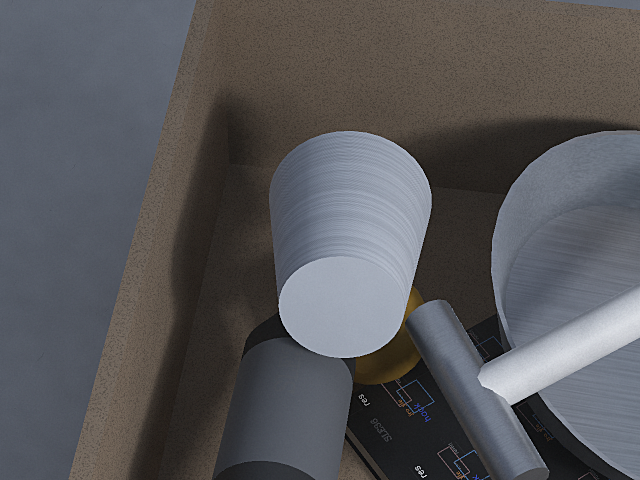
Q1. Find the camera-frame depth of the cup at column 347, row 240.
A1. 80.3 cm.

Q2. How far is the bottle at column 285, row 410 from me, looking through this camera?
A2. 80.6 cm.

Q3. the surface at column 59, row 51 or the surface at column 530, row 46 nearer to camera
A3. The surface at column 530, row 46.

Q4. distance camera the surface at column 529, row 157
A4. 103.5 cm.

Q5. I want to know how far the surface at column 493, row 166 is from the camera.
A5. 104.6 cm.

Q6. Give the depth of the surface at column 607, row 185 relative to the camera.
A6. 96.8 cm.

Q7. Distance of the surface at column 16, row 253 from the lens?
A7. 103.6 cm.

